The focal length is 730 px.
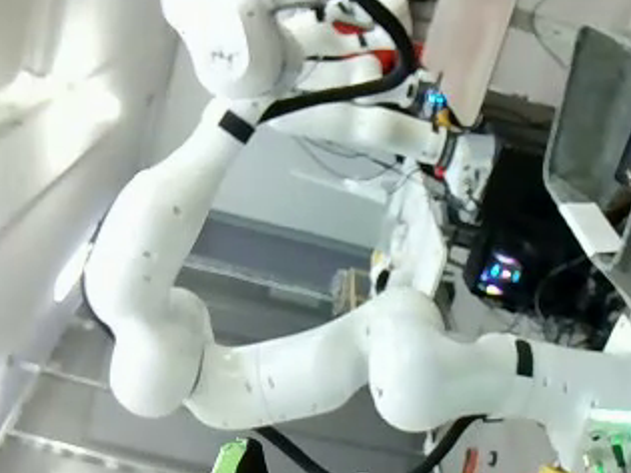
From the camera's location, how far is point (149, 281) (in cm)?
77.5

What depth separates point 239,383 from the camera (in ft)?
2.815

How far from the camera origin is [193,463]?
3519mm

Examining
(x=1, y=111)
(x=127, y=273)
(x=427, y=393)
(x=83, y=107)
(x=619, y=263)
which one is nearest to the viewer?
(x=619, y=263)

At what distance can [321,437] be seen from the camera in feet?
13.094

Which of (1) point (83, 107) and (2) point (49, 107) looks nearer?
(2) point (49, 107)

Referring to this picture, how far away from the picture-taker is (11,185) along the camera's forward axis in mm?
3125

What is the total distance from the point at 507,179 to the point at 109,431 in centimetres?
250.3

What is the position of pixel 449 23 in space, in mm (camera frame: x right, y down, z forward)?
(434, -721, 2365)

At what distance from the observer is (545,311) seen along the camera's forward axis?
2548 millimetres

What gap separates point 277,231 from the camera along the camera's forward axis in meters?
5.649

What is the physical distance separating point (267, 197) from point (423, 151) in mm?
3614

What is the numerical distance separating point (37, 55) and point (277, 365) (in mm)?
2760

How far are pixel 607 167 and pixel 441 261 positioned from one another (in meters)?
1.110

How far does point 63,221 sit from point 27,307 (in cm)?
58.0

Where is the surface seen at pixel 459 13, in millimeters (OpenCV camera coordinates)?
(448, -726, 2262)

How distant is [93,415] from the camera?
3.554 m

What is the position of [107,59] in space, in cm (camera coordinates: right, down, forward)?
(-122.1, -101.5, 405.0)

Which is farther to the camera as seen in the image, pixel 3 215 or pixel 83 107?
pixel 83 107

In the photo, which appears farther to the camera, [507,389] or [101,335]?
[101,335]

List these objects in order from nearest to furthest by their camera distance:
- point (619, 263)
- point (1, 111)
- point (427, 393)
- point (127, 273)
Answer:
point (619, 263) → point (127, 273) → point (427, 393) → point (1, 111)

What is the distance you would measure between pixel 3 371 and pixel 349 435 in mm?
1932

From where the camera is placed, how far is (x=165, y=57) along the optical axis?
17.151 ft
